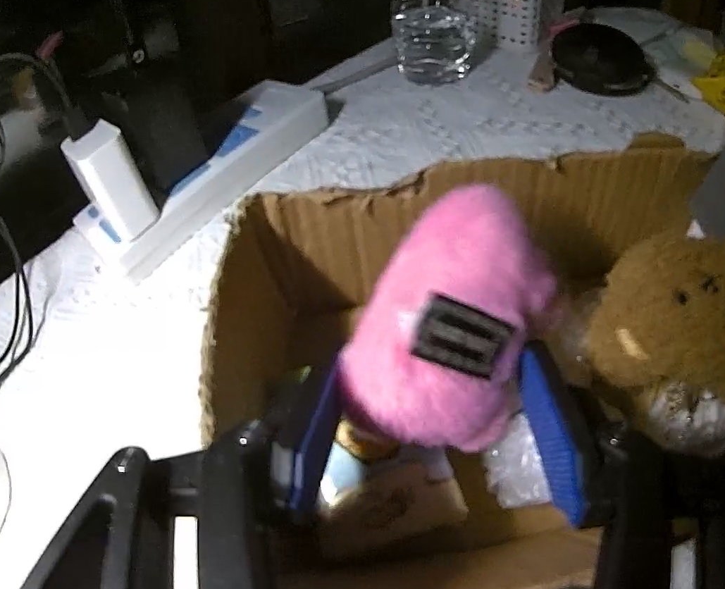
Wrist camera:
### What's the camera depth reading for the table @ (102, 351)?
8 inches

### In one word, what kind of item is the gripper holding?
Plush

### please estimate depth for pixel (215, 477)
3 inches

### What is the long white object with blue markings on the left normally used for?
Supplying power to electrical devices

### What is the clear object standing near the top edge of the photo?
It is a drinking glass.

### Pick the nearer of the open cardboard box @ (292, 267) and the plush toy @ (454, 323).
The plush toy

